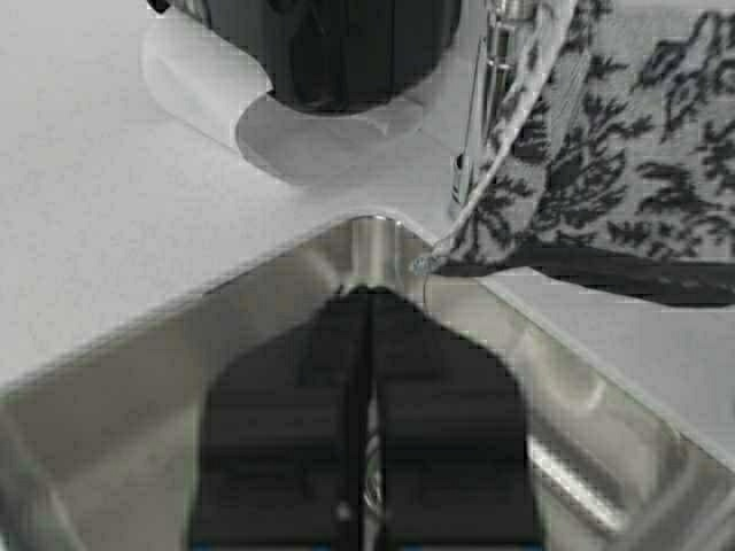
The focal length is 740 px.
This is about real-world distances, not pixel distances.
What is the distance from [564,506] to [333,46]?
1.178 ft

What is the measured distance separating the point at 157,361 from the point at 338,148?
0.252m

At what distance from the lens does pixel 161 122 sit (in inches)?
27.86

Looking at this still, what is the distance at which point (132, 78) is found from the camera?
2.532 feet

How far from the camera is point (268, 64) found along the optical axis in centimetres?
55.5

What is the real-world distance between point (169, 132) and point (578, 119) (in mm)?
476

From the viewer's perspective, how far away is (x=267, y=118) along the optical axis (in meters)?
0.632

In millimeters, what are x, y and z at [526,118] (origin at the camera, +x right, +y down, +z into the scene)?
(54, -59, 306)

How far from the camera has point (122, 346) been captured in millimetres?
528

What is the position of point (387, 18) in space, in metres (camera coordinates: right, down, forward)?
(-0.006, -0.175, 0.530)

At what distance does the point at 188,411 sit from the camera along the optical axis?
1.960ft

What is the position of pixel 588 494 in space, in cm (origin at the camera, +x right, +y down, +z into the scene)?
(12.6, 15.4, 48.1)

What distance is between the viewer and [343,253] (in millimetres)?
611

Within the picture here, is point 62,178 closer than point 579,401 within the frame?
No

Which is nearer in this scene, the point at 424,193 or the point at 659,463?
the point at 659,463

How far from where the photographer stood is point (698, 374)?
489 millimetres

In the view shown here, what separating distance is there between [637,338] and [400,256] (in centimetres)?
19.2

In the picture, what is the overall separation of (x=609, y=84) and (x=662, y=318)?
0.262 metres

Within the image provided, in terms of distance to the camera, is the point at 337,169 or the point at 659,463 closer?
the point at 659,463

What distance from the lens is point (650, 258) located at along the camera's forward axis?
384mm

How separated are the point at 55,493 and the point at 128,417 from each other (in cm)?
7.2
